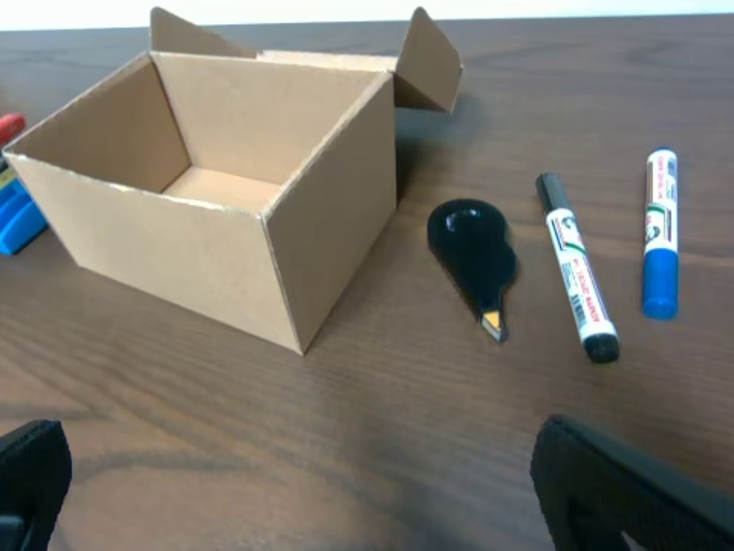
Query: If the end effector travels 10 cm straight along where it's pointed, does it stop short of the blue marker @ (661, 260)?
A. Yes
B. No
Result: A. Yes
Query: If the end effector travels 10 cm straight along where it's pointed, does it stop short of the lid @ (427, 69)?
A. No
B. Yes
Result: B. Yes
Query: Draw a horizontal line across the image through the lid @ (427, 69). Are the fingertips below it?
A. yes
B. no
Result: A. yes
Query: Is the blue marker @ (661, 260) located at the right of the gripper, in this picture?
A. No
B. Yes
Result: B. Yes
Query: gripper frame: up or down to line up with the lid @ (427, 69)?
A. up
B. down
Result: A. up
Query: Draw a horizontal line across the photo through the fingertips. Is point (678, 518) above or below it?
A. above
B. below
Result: B. below
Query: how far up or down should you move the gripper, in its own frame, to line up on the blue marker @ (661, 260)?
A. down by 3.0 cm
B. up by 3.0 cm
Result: A. down by 3.0 cm
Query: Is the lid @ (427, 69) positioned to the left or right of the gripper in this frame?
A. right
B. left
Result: A. right
